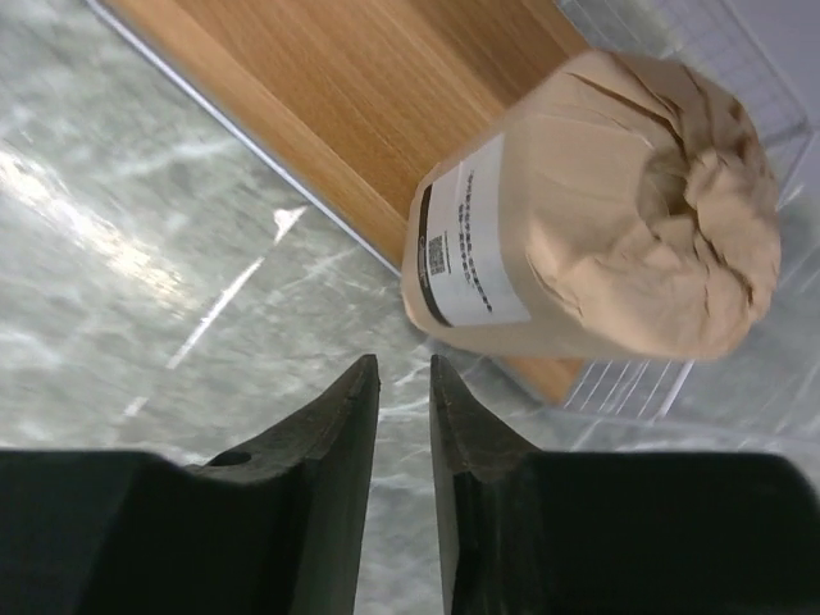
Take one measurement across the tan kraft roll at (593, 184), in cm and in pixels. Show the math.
True span ≈ 9.6 cm
Edges: (587, 357), (599, 51)
Span in pixels = √((599 - 587)² + (357 - 51)²) = 306 px
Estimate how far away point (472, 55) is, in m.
0.27
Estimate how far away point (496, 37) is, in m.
0.28
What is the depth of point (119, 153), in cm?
21.5
